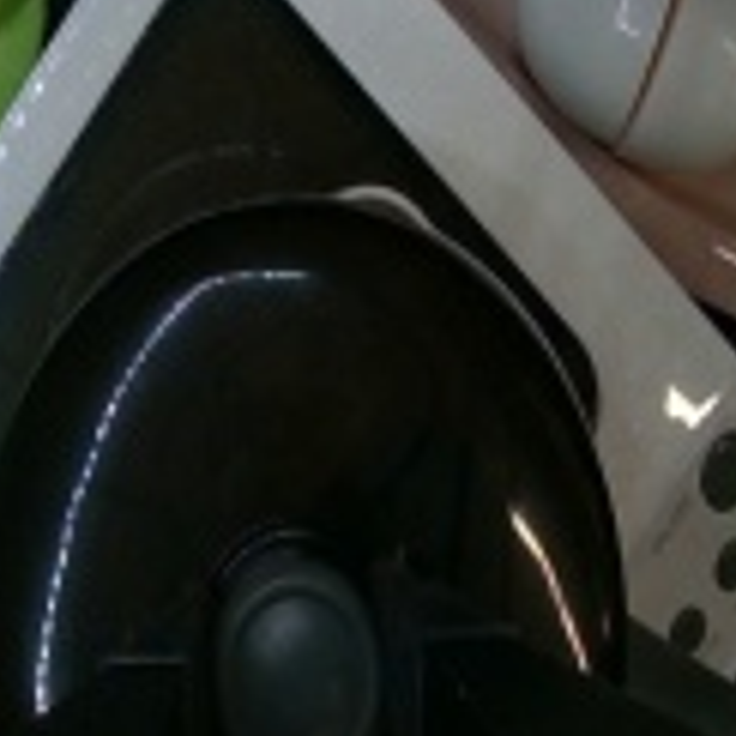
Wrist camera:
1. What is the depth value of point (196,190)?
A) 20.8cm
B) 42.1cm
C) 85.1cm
A)
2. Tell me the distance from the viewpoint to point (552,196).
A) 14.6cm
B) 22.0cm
B)
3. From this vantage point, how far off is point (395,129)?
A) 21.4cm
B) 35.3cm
A)
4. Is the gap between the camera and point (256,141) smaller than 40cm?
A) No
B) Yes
B)
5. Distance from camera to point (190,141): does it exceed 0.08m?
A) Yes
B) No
A)
